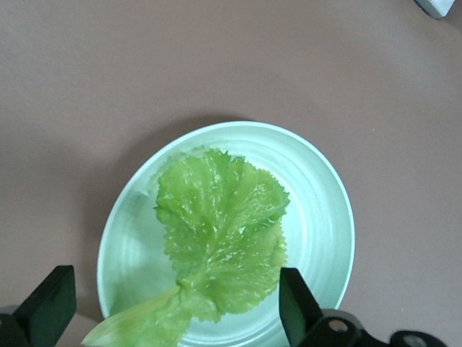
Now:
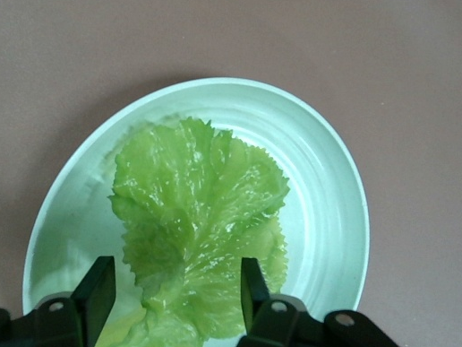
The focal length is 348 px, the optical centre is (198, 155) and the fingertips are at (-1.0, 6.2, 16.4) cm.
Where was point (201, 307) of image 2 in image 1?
[219, 288]
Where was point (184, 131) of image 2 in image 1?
[208, 160]
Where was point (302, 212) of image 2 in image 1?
[300, 218]
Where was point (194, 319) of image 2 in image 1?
[214, 297]
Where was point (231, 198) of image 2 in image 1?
[242, 209]
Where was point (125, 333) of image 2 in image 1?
[165, 302]
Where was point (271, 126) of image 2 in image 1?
[276, 153]
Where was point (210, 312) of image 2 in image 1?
[226, 293]
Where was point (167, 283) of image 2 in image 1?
[194, 270]
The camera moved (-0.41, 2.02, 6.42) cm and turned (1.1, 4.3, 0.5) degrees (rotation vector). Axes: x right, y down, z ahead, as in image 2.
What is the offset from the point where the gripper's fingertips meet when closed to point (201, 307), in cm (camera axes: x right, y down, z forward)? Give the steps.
In image 1: (219, 288)
Lens distortion: small, but the shift is too small to rely on once the turn is undone
Depth: about 16.5 cm
Right of the camera = (x - centre x) * depth / focal length = (201 - 198) * 16.5 / 348 = 0.1 cm
Down from the camera = (y - centre y) * depth / focal length = (307 - 155) * 16.5 / 348 = 7.2 cm
From the fingertips = (right, down, depth) - fingertips = (0.1, 7.2, 16.5) - (-1.0, 6.2, 16.4) = (1.1, 1.0, 0.1) cm
Between the fingers? maybe
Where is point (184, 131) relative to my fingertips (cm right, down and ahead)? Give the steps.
In image 1: (208, 160)
Lens distortion: small
Corrected for the turn = (208, 160) rotated by (-1.1, -4.3, -0.5) degrees = (182, 167)
Disparity in y = 167 - 131 = 36 px
Pixels from centre = 167 - 155 = 12 px
Depth = (focal length * move down - pixels from centre * move ahead) / disparity = (348 * 2.02 - 12 * 6.42) / 36 = (702.96 - 77.04) / 36 = 625.92 / 36 = 17.4 cm
Right of the camera = (x - centre x) * depth / focal length = (184 - 198) * 17.4 / 348 = -0.7 cm
Down from the camera = (y - centre y) * depth / focal length = (131 - 155) * 17.4 / 348 = -1.2 cm
From the fingertips = (right, down, depth) - fingertips = (-0.7, -1.2, 17.4) - (-1.0, 6.2, 16.4) = (0.3, -7.4, 1.0) cm
Between the fingers? no
